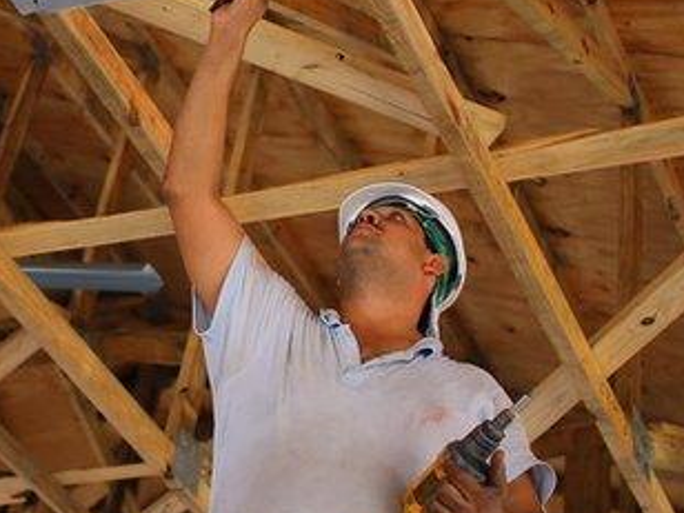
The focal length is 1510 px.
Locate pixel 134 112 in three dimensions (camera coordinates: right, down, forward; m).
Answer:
(-0.50, -0.35, 3.68)

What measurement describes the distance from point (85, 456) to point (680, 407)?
266cm

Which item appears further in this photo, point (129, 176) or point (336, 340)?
point (129, 176)

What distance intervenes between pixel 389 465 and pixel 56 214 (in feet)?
15.1

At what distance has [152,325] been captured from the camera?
6578 millimetres

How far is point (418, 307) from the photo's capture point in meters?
2.54

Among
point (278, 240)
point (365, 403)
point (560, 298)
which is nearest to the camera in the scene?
point (365, 403)

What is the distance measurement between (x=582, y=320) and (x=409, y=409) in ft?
12.2

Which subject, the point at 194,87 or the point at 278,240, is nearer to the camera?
the point at 194,87

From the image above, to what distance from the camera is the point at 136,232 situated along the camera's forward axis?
13.0 ft

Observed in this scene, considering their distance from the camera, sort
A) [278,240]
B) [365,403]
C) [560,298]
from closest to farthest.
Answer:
[365,403] < [560,298] < [278,240]

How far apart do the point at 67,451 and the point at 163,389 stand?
80cm

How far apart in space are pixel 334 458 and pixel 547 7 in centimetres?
199

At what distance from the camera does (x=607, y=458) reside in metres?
6.72

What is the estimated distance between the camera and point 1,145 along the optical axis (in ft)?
15.7

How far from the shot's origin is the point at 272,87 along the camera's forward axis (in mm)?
5036

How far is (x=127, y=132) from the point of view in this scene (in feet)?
12.3

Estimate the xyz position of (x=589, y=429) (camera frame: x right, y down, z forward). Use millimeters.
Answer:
(1042, 748, 6786)

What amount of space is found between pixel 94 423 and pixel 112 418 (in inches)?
80.6

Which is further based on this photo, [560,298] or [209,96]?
[560,298]

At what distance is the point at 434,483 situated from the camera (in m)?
2.08

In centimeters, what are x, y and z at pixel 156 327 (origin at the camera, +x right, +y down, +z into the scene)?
(-80, 31, 652)

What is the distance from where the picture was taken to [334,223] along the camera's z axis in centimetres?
577
